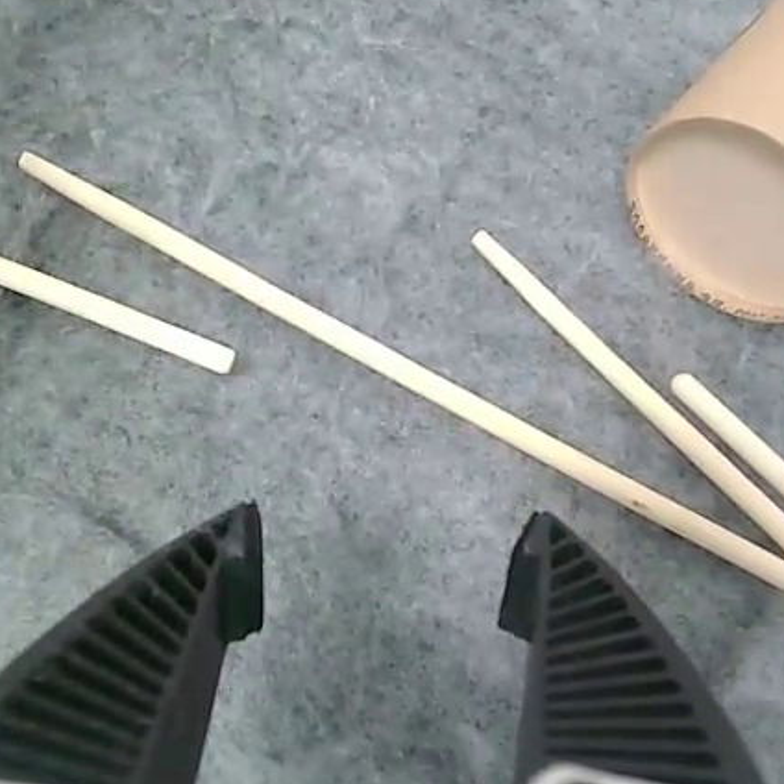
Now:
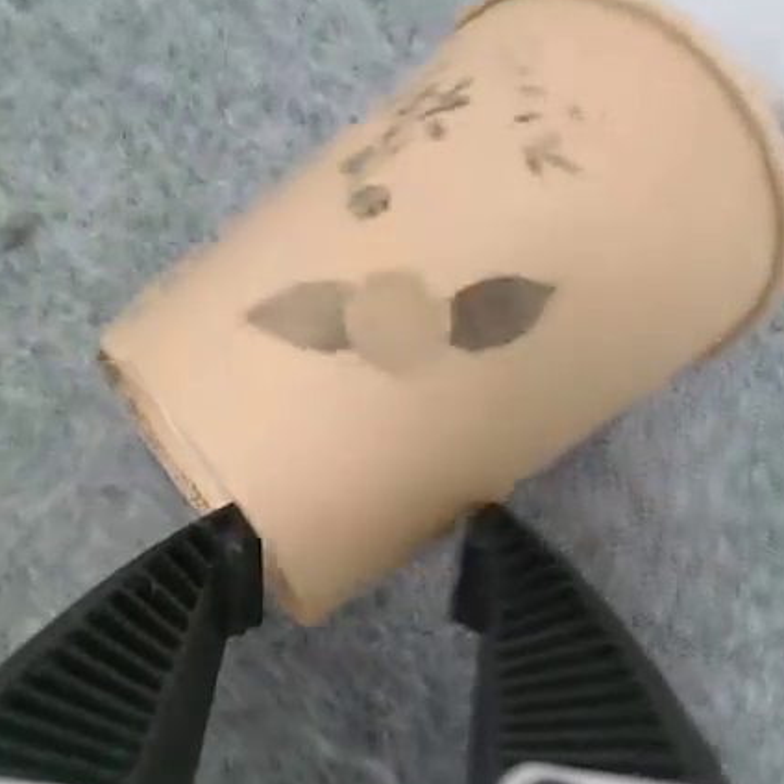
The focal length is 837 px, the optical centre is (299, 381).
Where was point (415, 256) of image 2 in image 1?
out of view
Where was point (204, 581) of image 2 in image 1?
on the gripper
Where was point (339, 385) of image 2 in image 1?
out of view
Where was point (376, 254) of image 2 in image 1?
out of view
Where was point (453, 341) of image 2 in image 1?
out of view
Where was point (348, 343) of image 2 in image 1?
out of view
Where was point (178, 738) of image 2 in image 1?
on the gripper
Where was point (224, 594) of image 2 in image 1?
on the gripper
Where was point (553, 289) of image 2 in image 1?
out of view
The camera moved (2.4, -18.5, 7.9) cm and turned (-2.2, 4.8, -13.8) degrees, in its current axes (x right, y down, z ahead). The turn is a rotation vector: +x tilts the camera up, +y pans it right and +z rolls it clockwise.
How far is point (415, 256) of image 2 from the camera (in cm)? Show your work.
In image 1: out of view, so can't triangulate
Estimated depth ≈ 11.7 cm
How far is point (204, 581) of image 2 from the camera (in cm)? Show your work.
In image 1: it moves with the camera, so can't triangulate
Estimated depth ≈ 11.2 cm
